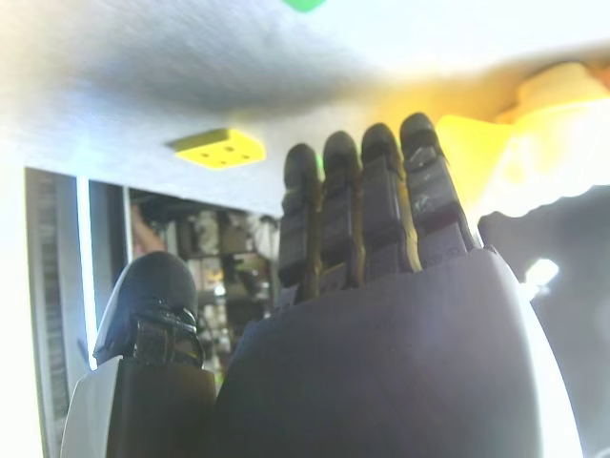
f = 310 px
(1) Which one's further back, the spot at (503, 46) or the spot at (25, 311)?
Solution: The spot at (25, 311).
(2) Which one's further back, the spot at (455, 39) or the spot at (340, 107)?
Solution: The spot at (340, 107).
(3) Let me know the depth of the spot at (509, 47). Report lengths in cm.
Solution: About 14.1cm.
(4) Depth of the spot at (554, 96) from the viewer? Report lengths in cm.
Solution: About 15.3cm.
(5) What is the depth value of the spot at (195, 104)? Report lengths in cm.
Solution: About 15.8cm.
